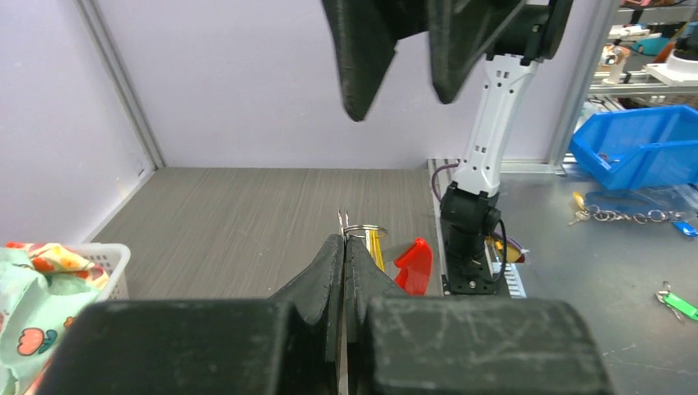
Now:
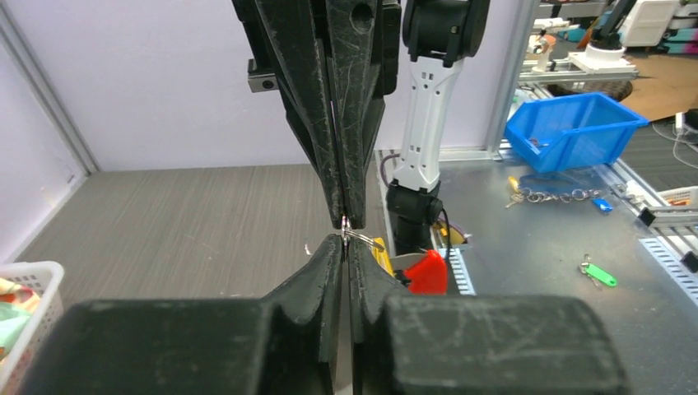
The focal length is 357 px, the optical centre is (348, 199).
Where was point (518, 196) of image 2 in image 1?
[584, 213]
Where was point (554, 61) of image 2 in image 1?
[629, 73]
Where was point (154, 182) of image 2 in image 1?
[213, 179]
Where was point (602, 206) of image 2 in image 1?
[686, 231]
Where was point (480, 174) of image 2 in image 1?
[540, 187]
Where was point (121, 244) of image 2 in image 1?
[180, 235]
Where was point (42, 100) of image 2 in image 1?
[123, 99]
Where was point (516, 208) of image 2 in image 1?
[581, 226]
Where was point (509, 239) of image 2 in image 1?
[571, 259]
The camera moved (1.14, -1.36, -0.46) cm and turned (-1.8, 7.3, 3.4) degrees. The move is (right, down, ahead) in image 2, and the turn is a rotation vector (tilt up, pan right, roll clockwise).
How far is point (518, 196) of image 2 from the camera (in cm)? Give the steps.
In image 1: (584, 213)
Lens distortion: small
Corrected for the turn = (584, 213) rotated by (1.8, -7.3, -3.4) degrees = (523, 189)
Parallax in y = 189 - 196 = -7 px, too small to triangulate
Estimated depth: about 76.0 cm
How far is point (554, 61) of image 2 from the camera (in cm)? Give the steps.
In image 1: (629, 73)
Lens distortion: small
Corrected for the turn = (629, 73) rotated by (1.8, -7.3, -3.4) degrees = (557, 57)
Parallax in y = 57 - 61 = -4 px, too small to triangulate
Estimated depth: about 129.6 cm
